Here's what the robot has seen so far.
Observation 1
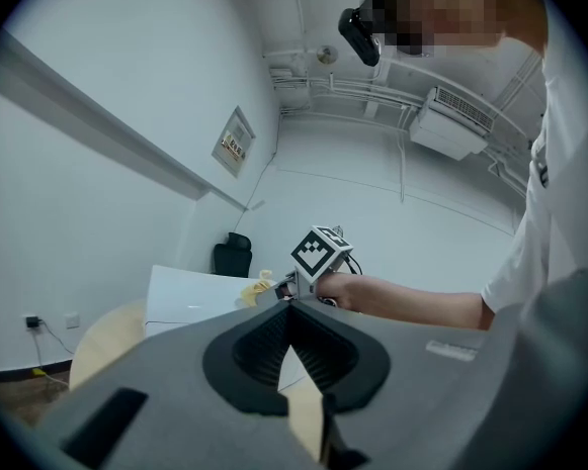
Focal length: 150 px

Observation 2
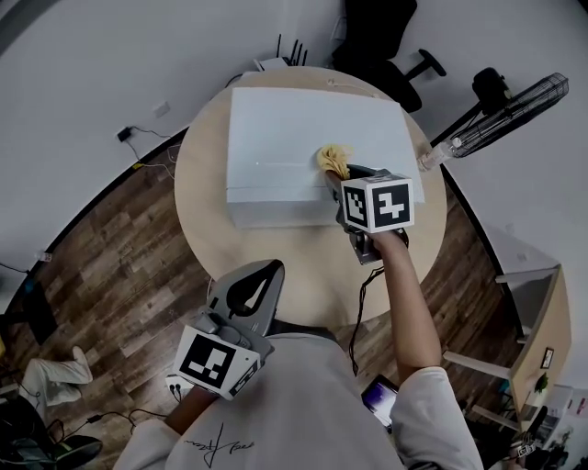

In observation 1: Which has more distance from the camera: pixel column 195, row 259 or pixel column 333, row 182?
pixel column 333, row 182
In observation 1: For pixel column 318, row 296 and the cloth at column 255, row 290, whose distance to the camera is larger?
the cloth at column 255, row 290
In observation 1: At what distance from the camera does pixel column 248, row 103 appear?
117.1 cm
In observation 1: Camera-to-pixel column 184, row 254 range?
112.9 cm
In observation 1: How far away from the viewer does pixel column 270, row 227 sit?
180.1 cm
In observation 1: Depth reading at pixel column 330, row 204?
173.8 cm
